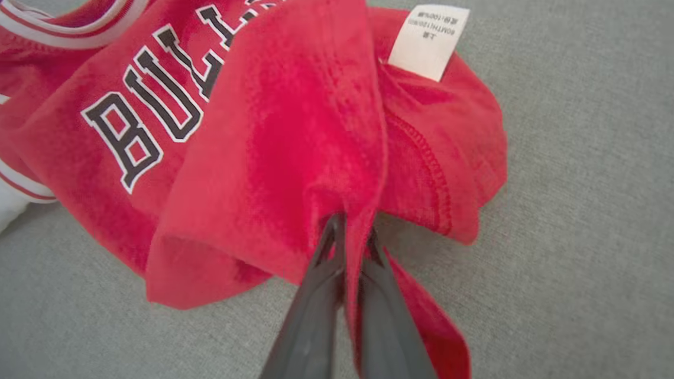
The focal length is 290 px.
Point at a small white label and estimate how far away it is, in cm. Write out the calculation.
Pixel: (436, 22)
Opposite edges: (413, 72), (442, 5)
Size in the image = √((442 − 413)² + (72 − 5)²) = 73 px
Actual size ≈ 3.1 cm
Distance from the camera = focal length × actual size ÷ size in the image = 290 × 3.1 ÷ 73 = 12.3 cm
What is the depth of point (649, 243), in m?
0.119
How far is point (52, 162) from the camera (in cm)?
14.3
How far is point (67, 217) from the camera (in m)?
0.195
